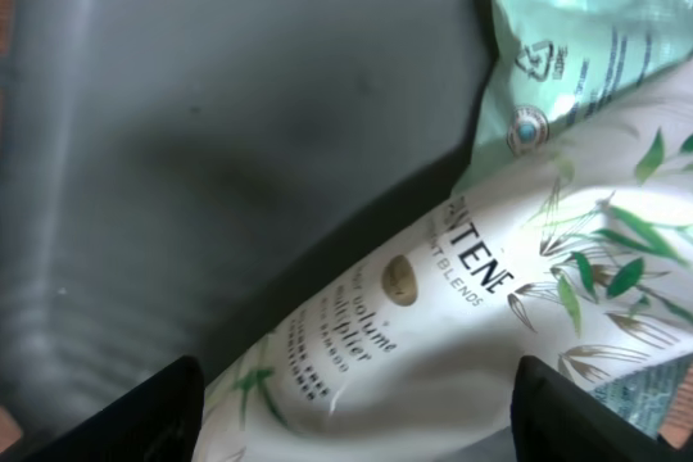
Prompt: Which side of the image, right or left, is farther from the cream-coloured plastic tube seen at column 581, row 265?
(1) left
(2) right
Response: 1

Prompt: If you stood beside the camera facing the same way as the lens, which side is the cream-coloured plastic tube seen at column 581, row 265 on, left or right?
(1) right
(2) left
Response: 1

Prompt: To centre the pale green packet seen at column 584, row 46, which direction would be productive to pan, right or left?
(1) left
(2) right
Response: 2

